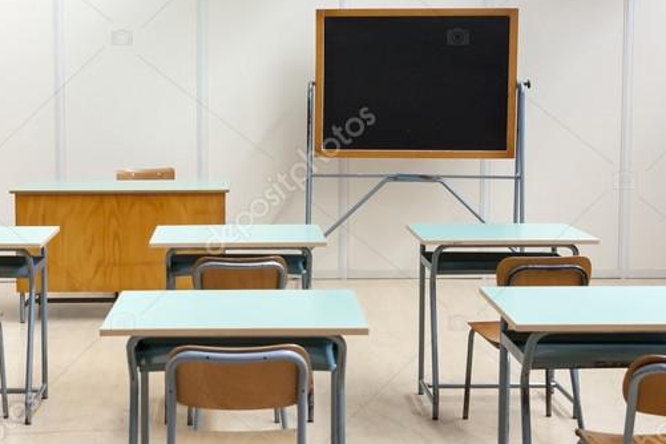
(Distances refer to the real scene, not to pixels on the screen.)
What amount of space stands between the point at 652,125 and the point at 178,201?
140 inches

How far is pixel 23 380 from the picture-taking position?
512 cm

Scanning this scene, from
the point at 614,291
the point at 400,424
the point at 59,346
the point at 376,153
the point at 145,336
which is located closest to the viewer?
the point at 145,336

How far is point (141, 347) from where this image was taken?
3088 mm

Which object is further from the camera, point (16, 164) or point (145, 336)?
point (16, 164)

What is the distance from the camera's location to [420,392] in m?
5.03

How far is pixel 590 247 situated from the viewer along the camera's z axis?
810 centimetres

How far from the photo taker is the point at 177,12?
773 cm

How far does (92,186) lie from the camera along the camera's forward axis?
6610mm

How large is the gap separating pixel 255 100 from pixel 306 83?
0.37 metres

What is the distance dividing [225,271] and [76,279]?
273 cm

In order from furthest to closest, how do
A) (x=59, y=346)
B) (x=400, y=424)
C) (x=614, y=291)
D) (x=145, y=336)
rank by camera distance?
1. (x=59, y=346)
2. (x=400, y=424)
3. (x=614, y=291)
4. (x=145, y=336)

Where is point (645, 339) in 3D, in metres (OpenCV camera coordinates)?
(0.92, 0.35, 3.39)

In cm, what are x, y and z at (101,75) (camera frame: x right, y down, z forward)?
(-162, -103, 771)

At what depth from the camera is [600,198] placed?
321 inches

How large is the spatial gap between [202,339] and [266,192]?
4733 millimetres

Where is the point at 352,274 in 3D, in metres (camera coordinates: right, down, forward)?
(0.14, 0.38, 8.03)

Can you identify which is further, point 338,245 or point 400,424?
point 338,245

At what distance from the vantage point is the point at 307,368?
2.72 metres

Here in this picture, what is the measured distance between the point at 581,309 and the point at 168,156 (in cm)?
492

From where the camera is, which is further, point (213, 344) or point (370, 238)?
point (370, 238)

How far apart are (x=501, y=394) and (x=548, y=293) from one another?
1.24 ft

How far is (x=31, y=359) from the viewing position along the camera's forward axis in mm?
4709
